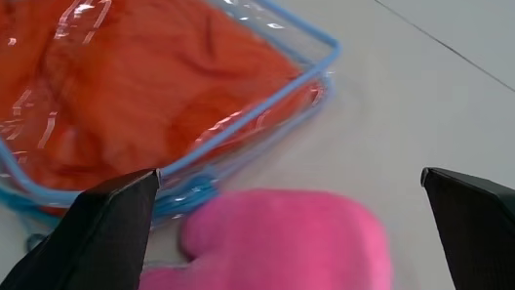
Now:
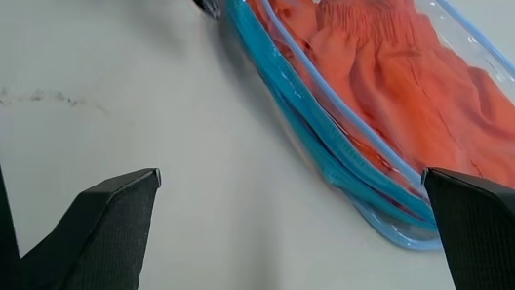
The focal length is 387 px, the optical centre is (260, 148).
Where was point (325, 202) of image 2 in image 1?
hidden
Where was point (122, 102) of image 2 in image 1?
out of view
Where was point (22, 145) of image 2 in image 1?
out of view
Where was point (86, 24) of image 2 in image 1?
out of view
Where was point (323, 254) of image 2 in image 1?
hidden
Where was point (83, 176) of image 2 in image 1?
out of view
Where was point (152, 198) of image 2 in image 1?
on the gripper
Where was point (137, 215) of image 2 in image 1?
on the gripper
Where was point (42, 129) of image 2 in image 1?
out of view
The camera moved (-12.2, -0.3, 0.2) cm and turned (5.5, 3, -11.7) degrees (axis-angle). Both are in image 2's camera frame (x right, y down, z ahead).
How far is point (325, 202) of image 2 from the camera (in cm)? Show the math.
Same point in image 1: hidden, so can't triangulate
Estimated depth ~ 19.1 cm
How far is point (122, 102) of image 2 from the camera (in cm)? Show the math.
Same point in image 1: out of view, so can't triangulate
Estimated depth ~ 20.5 cm
